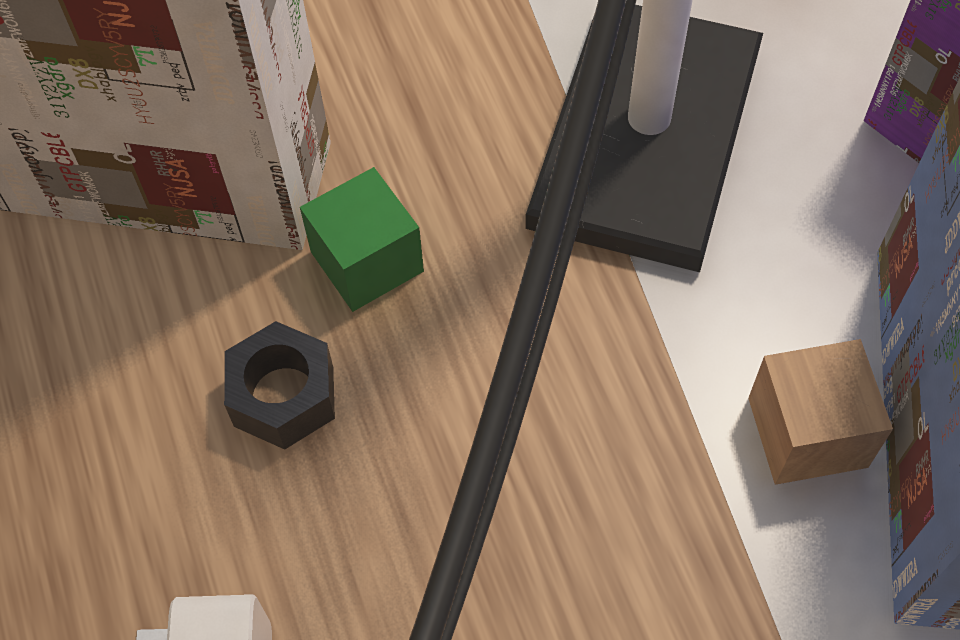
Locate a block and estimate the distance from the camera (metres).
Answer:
(363, 238), 0.512 metres

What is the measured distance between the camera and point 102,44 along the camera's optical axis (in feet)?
1.470

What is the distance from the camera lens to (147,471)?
1.656ft

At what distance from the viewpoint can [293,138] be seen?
0.509 metres

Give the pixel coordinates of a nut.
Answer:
[266, 359]

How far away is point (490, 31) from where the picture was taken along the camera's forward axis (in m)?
0.602

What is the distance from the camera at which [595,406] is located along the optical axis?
514mm

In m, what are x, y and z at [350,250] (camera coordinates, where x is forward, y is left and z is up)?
(0.510, 0.049, 0.026)

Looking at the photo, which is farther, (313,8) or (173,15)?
(313,8)

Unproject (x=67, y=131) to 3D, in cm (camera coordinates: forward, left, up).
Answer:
(49.9, 15.3, 7.0)

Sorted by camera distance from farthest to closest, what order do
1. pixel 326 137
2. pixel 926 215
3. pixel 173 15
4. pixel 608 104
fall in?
pixel 326 137, pixel 926 215, pixel 173 15, pixel 608 104

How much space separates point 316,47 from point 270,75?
13.9 cm

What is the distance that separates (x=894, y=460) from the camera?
0.489 metres

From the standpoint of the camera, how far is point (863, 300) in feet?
1.751

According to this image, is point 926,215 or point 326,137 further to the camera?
point 326,137

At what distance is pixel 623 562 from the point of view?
48.5 cm

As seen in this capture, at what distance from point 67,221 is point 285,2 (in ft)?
0.497

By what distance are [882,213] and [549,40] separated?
16.3cm

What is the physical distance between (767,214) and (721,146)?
0.034 metres
